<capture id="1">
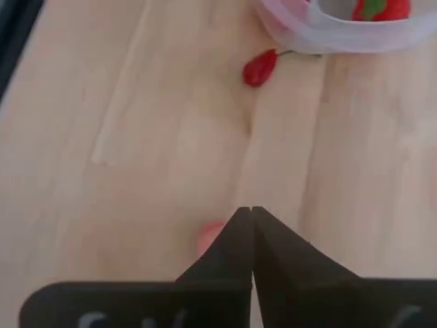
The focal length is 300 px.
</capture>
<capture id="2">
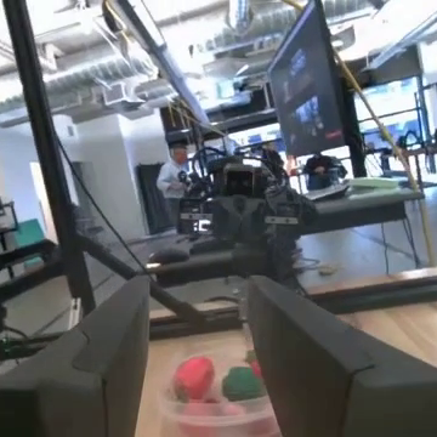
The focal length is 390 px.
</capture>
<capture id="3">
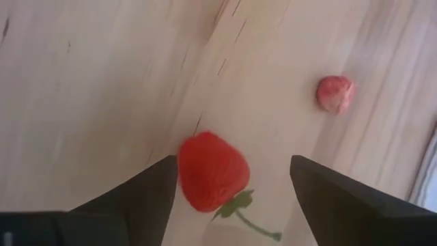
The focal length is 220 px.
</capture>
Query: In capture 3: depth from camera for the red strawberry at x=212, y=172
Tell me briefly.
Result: Depth: 0.108 m.
